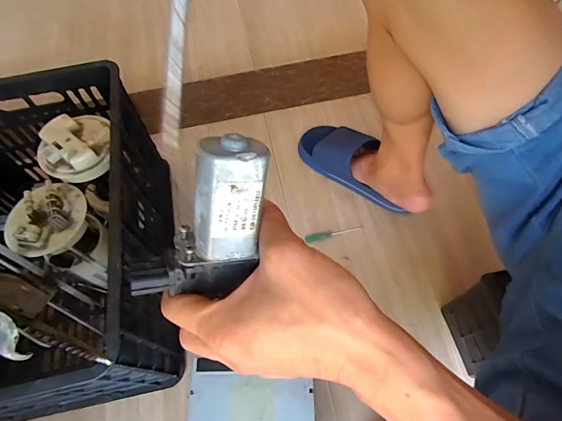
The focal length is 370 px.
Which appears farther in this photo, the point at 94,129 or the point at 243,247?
the point at 94,129

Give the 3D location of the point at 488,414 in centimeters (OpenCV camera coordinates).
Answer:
(10.5, 10.3, 18.8)

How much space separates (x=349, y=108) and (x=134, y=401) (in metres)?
0.753

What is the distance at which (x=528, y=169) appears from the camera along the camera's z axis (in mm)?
403

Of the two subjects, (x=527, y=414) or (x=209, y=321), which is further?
(x=527, y=414)

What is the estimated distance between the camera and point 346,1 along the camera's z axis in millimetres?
883

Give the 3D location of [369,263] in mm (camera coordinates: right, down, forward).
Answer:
(174, 103, 730)

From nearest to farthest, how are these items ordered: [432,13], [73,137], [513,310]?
[432,13]
[513,310]
[73,137]

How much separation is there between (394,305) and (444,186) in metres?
0.292

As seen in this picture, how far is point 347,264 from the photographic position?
0.716 metres

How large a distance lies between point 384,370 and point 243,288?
85 millimetres

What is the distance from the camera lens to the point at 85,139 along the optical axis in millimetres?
557

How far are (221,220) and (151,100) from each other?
0.745 m

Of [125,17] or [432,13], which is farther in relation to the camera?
[125,17]

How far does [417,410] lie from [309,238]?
0.555 metres

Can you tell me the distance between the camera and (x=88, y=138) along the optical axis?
558 millimetres

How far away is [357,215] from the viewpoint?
0.764 metres

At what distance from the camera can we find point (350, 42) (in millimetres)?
968

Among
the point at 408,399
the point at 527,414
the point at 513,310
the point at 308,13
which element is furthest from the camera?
the point at 308,13

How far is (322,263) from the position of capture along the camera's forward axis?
0.203m

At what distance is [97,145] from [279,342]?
0.473 meters

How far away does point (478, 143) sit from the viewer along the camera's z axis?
0.409 meters

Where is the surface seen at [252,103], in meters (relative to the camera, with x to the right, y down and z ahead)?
(-0.069, -0.257, 0.892)
